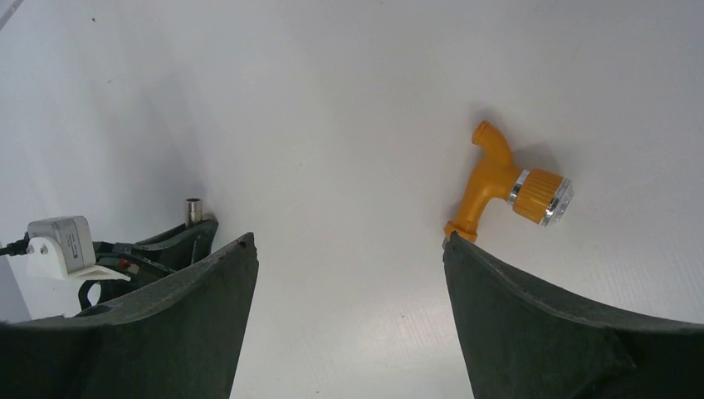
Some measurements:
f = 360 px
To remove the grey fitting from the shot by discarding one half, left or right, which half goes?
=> left
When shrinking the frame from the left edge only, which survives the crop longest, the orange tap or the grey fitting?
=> the orange tap
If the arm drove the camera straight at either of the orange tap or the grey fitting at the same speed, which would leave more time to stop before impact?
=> the grey fitting
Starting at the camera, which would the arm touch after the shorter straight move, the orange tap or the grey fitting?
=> the orange tap
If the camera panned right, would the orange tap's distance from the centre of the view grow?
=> no
